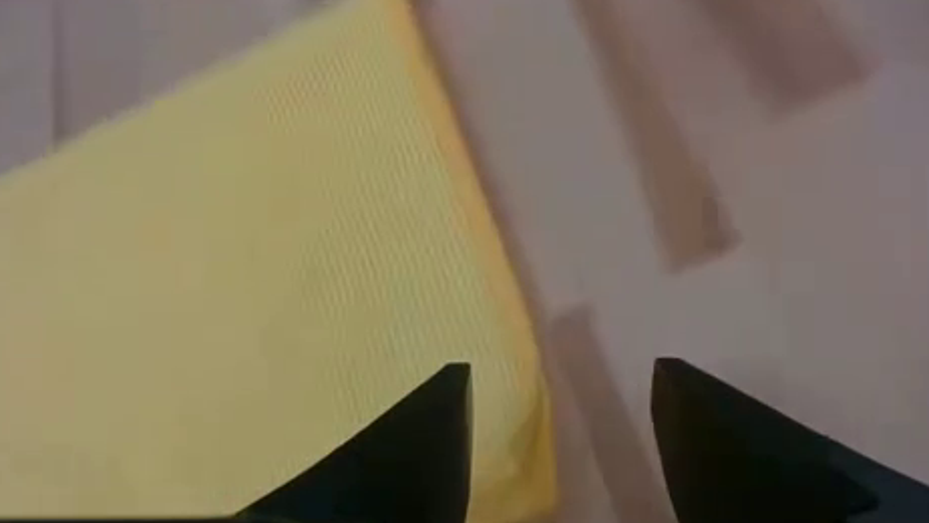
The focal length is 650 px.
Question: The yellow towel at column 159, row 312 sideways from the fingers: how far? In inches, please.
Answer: left: 3.9

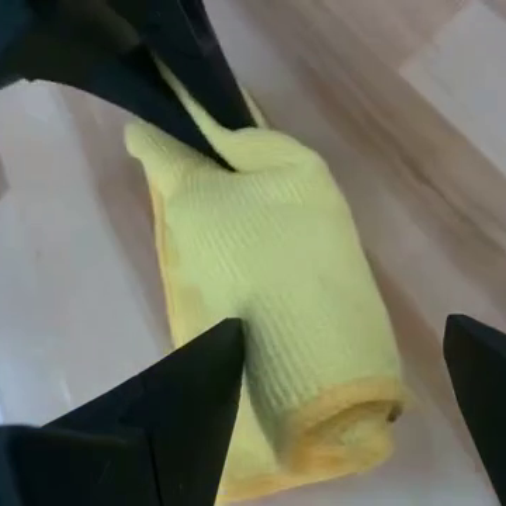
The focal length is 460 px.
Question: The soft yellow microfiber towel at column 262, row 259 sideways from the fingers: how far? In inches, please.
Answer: left: 0.8

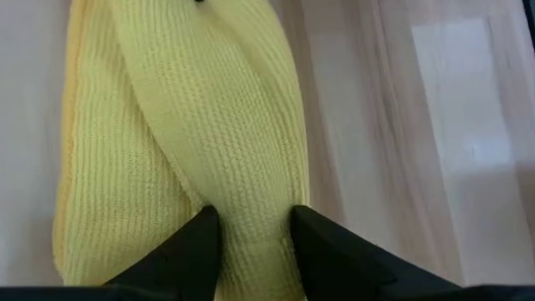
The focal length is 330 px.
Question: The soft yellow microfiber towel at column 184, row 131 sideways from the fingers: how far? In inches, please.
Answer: left: 0.8

